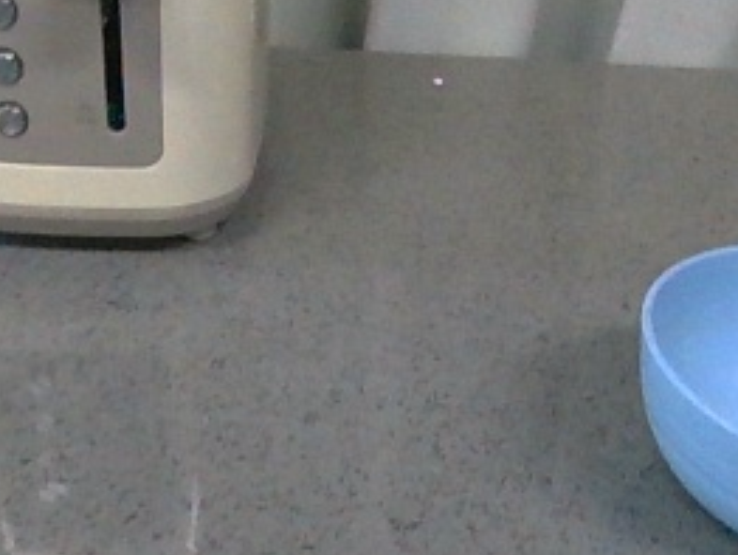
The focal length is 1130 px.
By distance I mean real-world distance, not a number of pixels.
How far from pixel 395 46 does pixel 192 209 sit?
0.30 metres

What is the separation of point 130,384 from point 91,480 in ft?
0.18

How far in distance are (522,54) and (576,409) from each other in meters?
0.39

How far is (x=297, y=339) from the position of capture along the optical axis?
1.402 feet

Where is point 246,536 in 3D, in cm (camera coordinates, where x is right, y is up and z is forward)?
(-3.7, -7.8, 33.0)

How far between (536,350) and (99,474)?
17.4 cm

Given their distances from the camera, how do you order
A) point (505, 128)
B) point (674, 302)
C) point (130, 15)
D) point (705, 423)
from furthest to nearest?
point (505, 128) > point (130, 15) > point (674, 302) > point (705, 423)

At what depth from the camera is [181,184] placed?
456 mm

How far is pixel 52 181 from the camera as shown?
44.7 cm

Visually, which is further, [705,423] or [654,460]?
[654,460]

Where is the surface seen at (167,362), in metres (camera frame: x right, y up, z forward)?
(-0.074, -0.031, 0.408)

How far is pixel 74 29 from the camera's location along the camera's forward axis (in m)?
0.42

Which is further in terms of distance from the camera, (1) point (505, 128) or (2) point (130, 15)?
(1) point (505, 128)

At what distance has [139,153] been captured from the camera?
445mm

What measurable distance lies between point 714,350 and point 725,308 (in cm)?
1.5

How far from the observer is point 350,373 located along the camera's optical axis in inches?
16.16

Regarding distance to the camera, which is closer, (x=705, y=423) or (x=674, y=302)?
(x=705, y=423)

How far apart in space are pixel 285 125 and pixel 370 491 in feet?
1.01

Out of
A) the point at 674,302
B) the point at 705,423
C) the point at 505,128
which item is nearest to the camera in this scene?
the point at 705,423

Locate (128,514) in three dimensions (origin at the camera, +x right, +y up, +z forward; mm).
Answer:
(-73, -72, 333)

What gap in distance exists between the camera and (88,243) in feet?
1.58

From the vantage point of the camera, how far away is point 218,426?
1.232ft

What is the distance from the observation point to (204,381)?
398 millimetres
